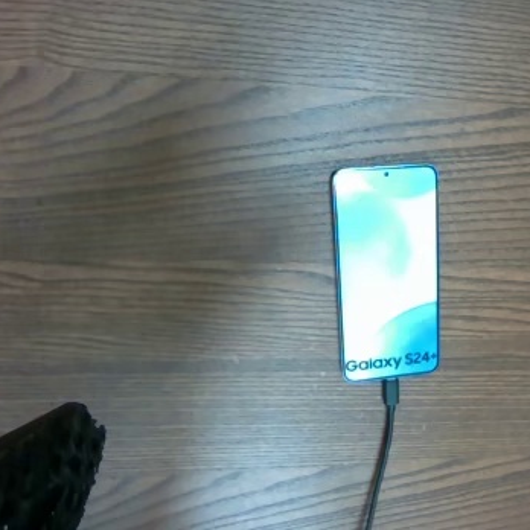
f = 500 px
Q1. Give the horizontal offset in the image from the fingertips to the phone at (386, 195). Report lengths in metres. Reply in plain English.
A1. 0.034 m right or so.

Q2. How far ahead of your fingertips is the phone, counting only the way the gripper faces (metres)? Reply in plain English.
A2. 0.258 m along the approach axis.

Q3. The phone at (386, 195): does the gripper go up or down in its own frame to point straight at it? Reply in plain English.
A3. It's down in the gripper's frame.

